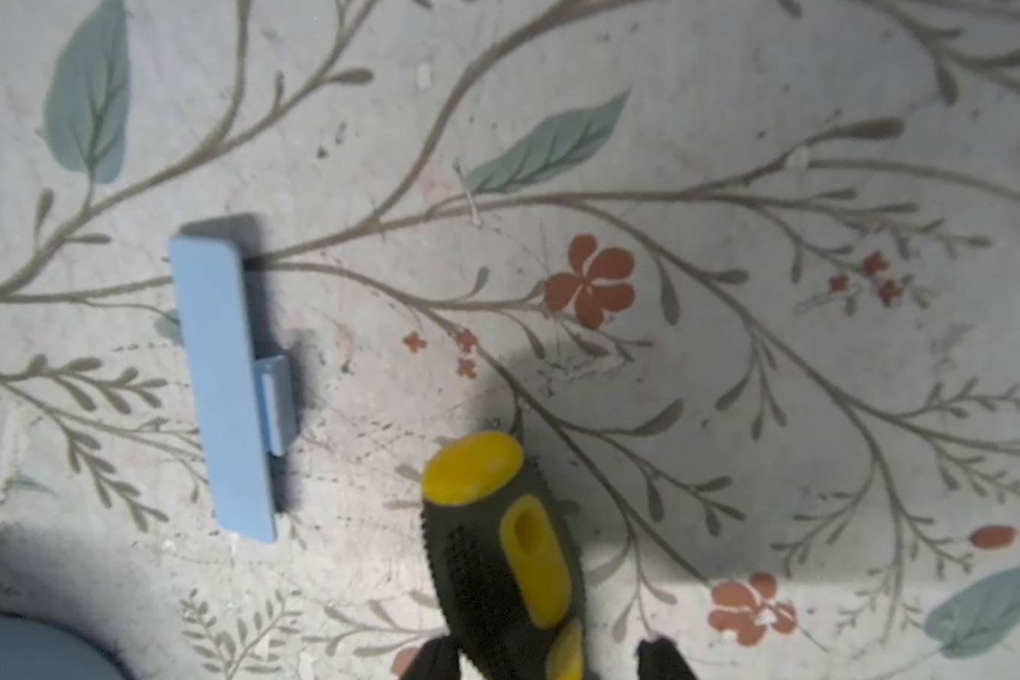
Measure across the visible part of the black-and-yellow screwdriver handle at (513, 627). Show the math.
Real size ≈ 2.6 cm
Edges: (456, 642), (584, 610)
Size in pixels = √((584 − 456)² + (642 − 610)²) = 132 px
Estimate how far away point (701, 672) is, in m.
0.121
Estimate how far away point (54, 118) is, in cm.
9.0
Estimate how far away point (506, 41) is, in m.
0.083
